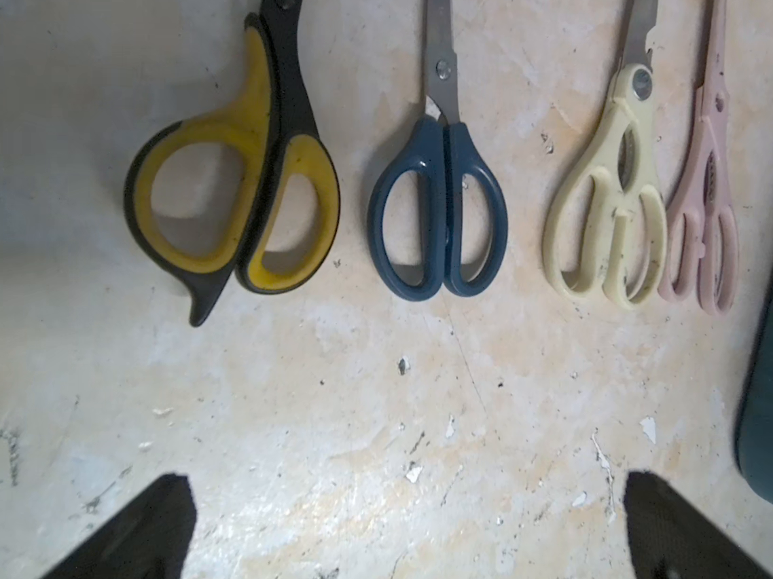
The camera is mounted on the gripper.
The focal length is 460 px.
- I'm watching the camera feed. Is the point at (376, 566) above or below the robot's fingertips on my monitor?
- Below.
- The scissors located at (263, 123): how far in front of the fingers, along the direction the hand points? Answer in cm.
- About 8.9 centimetres.
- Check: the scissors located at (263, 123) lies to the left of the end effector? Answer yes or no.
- Yes.
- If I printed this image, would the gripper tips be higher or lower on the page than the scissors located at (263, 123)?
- Lower.
